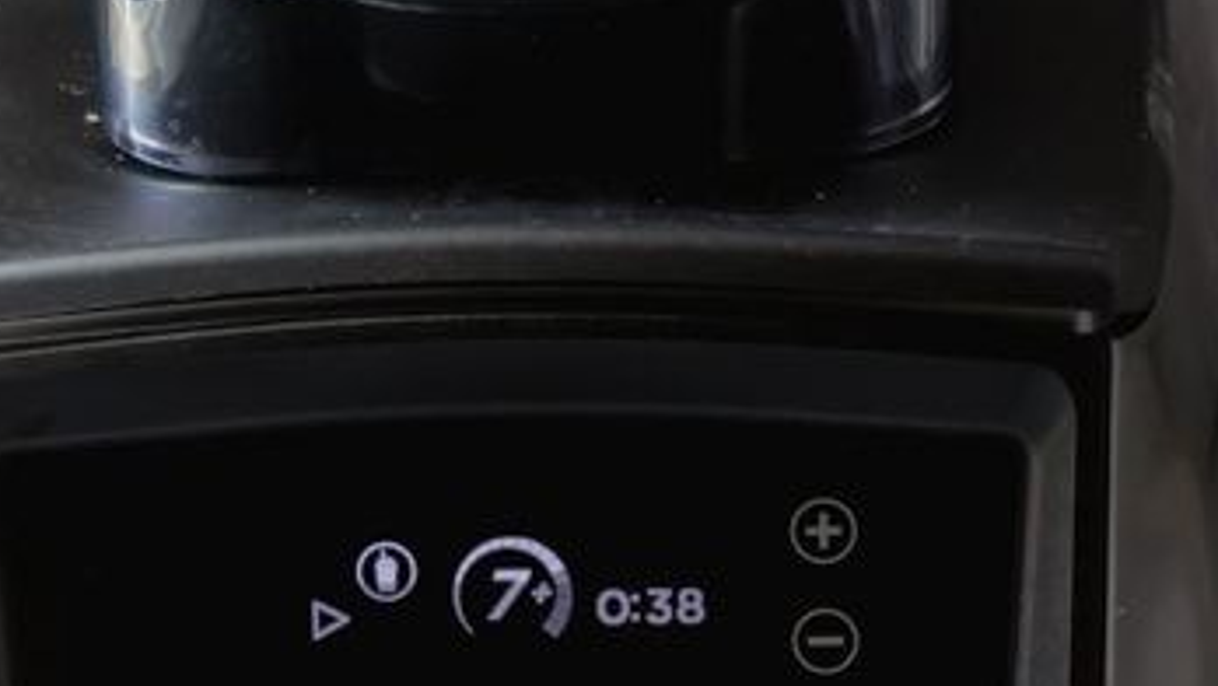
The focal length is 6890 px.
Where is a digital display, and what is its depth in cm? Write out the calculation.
Location: (512, 670)
Edge pixels: (22, 677), (1002, 656)
Size in the image = √((1002 − 22)² + (677 − 656)²) = 980 px
Physical size ≈ 13.4 cm
Distance = focal length × physical size ÷ size in the image = 6890 × 13.4 ÷ 980 = 94.2 cm
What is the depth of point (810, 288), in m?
0.933
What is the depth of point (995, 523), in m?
0.941
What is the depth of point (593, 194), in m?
0.945
